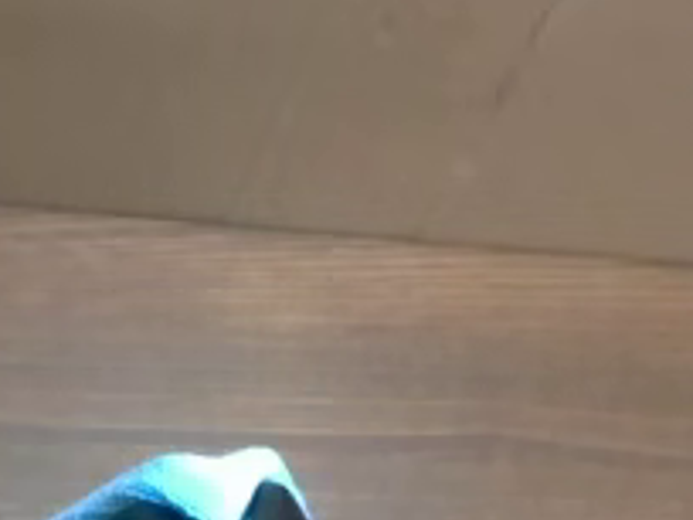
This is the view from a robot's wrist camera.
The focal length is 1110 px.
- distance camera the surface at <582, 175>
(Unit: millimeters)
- 825 millimeters
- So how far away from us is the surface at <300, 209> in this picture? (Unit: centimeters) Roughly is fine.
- 80 centimeters
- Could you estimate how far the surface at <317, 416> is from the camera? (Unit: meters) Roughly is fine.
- 0.74 meters
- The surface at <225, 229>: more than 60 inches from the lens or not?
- nope
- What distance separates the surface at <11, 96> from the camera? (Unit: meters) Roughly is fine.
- 0.67 meters
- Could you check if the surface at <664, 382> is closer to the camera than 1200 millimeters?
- yep
